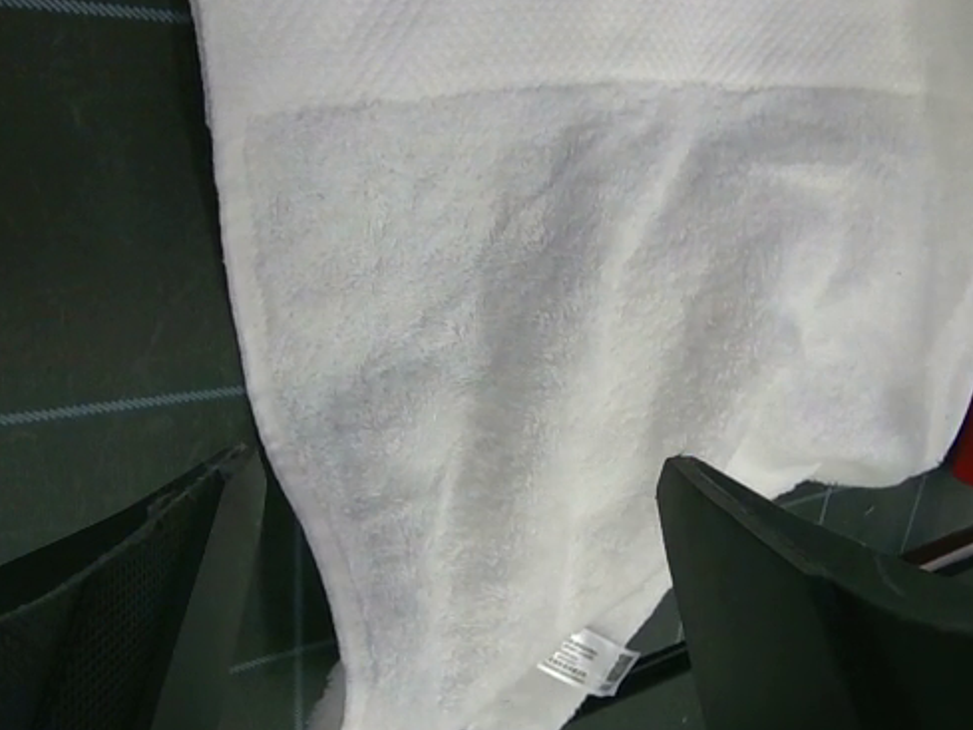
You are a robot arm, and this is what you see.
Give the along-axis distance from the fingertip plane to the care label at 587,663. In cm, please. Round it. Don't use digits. four centimetres
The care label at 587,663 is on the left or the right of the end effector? right
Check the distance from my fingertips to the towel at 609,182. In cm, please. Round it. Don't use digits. fifteen centimetres
